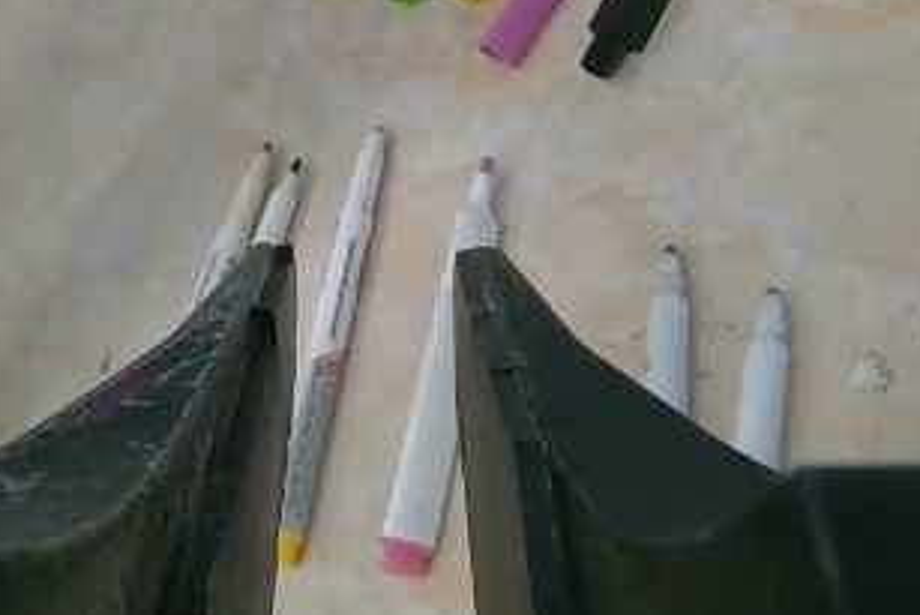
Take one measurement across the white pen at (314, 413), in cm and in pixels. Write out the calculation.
Real size ~ 12.5 cm
Edges: (283, 566), (371, 134)
Apparent size = sqrt((371 - 283)**2 + (566 - 134)**2) = 441 px
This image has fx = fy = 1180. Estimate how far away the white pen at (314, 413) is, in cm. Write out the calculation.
Distance = focal length * real size / apparent size = 1180 * 12.5 / 441 = 33.4 cm
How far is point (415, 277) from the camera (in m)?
0.325
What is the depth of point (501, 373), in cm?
10.5
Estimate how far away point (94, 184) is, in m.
0.448
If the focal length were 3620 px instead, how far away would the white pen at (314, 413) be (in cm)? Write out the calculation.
Distance = focal length * real size / apparent size = 3620 * 12.5 / 441 = 102.6 cm
